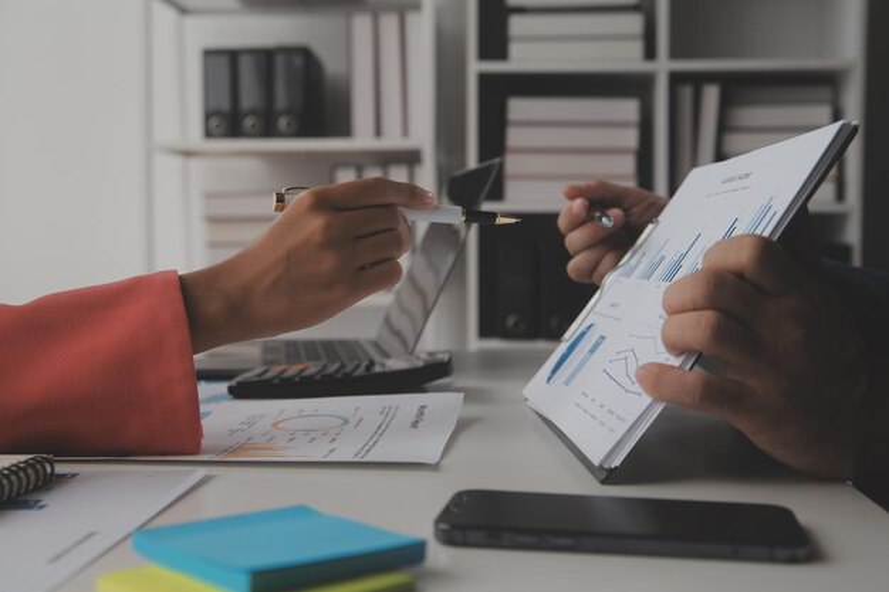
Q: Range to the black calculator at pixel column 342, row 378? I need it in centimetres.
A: around 74.9 centimetres
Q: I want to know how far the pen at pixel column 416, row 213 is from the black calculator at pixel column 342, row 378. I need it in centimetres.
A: around 12.3 centimetres
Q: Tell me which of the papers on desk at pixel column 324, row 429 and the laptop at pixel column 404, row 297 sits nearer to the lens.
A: the papers on desk
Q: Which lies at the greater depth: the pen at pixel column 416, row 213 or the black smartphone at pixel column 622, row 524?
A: the pen
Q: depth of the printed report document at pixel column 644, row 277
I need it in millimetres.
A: around 660 millimetres
